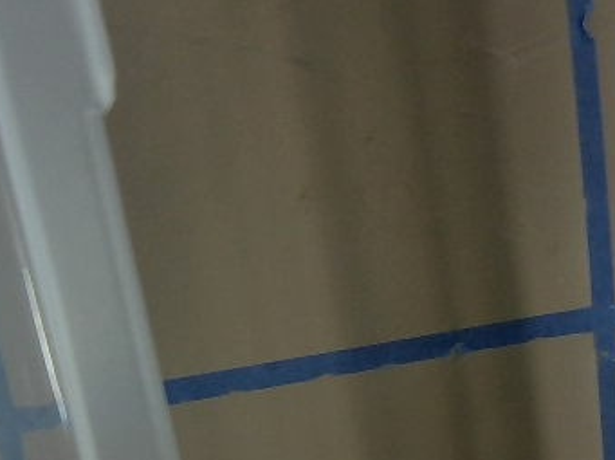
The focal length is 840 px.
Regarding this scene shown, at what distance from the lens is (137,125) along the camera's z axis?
306 millimetres

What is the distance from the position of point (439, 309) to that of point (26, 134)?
0.547 feet

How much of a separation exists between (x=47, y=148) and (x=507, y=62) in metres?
0.172

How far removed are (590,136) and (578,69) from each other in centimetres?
2.6

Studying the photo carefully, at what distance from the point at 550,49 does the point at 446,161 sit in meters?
0.057

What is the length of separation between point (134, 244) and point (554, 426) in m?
0.184

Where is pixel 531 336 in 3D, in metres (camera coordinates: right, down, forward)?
(0.089, 0.043, 0.333)

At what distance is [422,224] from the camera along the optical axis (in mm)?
323

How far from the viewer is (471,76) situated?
0.319m

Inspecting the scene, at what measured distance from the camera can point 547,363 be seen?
335 mm

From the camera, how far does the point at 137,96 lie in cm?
30.5

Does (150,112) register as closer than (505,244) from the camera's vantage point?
Yes

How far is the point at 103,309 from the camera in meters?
0.311

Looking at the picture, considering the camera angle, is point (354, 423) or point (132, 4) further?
point (354, 423)

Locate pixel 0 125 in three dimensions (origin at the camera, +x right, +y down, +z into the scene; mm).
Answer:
(-108, -37, 300)

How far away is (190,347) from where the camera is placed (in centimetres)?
31.7

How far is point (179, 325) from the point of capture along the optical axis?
1.034ft

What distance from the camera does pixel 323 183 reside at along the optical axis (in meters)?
0.317

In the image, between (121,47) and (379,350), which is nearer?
(121,47)

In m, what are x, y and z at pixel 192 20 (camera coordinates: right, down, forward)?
(-0.041, -0.074, 0.305)
